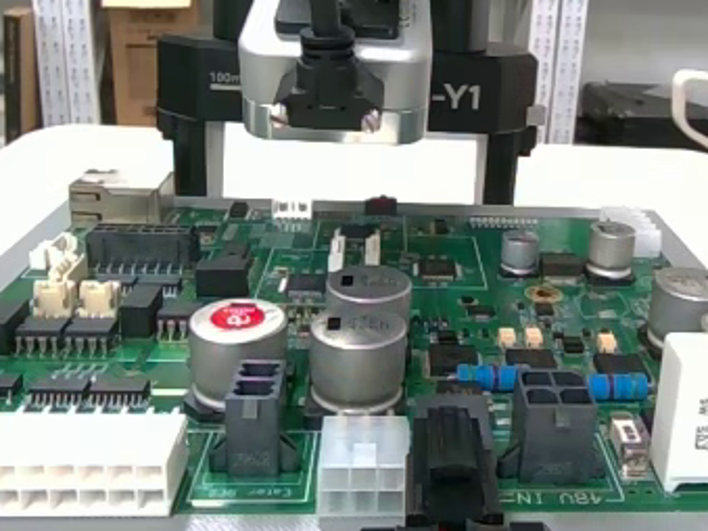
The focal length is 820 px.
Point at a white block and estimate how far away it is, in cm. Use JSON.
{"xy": [704, 412], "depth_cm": 14.8}
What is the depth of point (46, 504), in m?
0.133
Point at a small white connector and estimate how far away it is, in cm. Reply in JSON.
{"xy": [356, 463], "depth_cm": 13.8}
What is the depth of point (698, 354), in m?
0.149
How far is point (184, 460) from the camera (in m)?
0.146
